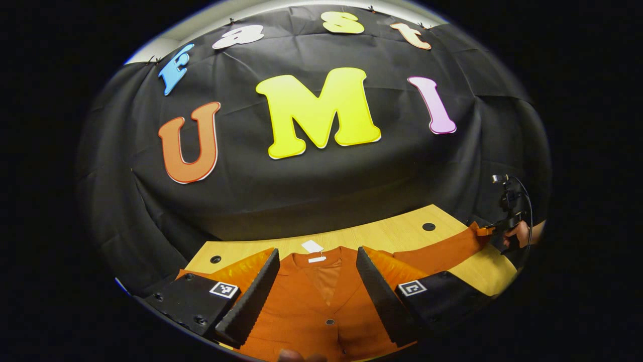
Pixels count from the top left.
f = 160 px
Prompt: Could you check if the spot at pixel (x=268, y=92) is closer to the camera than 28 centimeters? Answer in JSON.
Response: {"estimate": false}

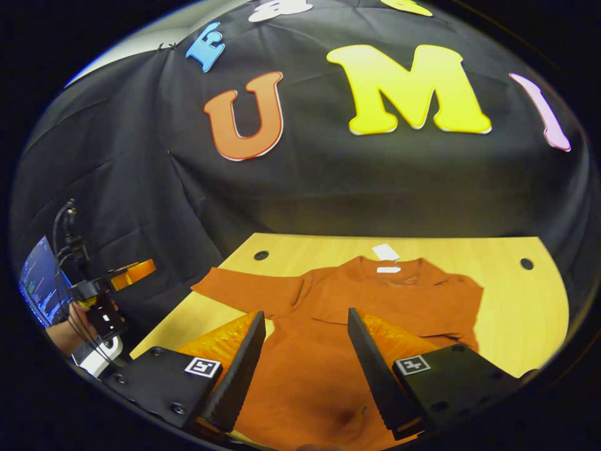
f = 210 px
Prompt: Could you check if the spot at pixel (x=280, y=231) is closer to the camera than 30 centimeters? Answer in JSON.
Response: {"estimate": false}

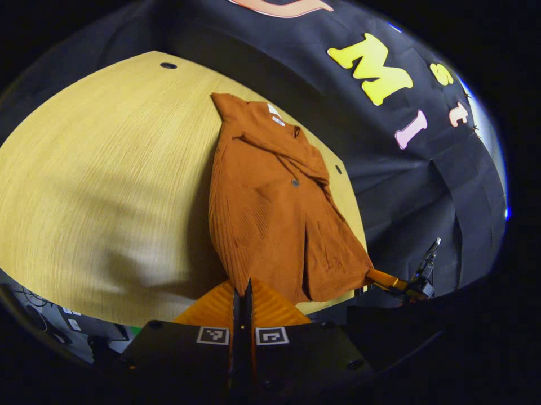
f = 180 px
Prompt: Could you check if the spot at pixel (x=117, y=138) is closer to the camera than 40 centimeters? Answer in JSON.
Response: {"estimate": true}

